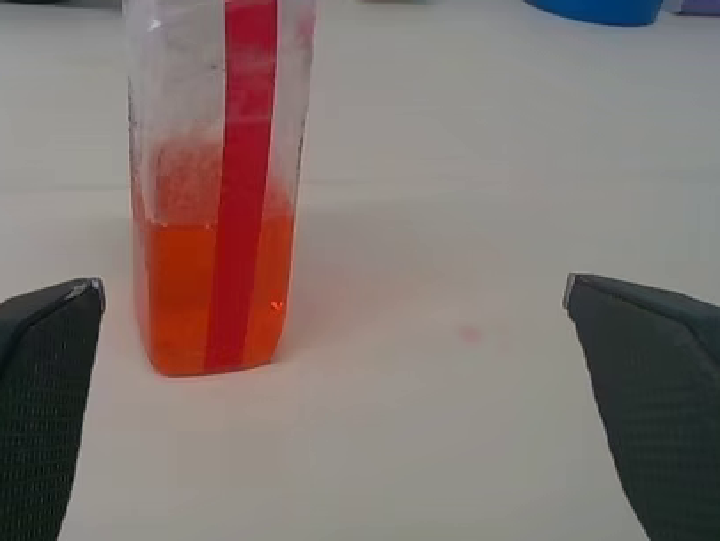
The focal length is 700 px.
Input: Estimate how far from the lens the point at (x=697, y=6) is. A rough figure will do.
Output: 67 cm
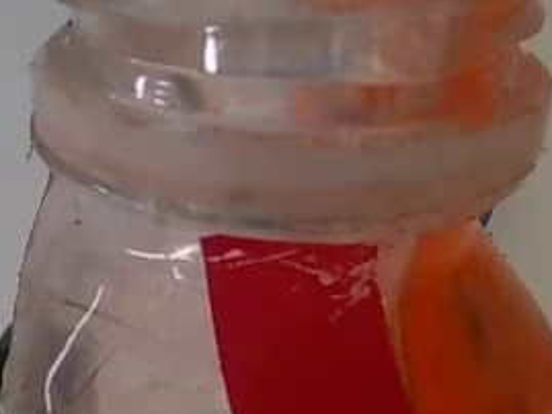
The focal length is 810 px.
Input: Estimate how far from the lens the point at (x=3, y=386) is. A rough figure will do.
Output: 7 cm
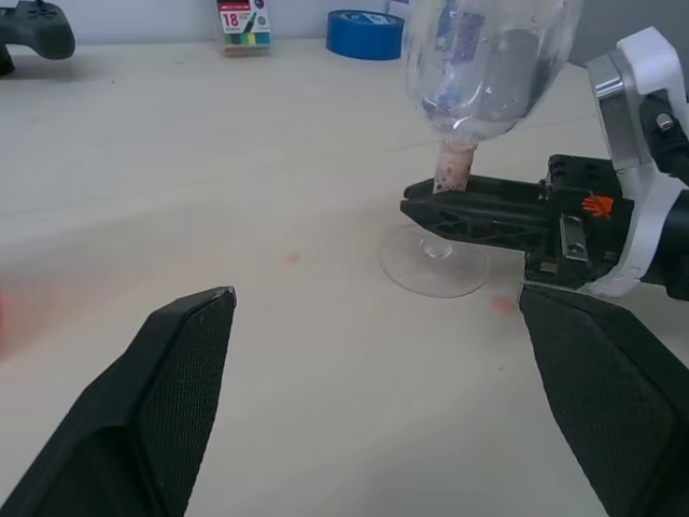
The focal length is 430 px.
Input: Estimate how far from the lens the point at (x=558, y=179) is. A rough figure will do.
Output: 21 cm
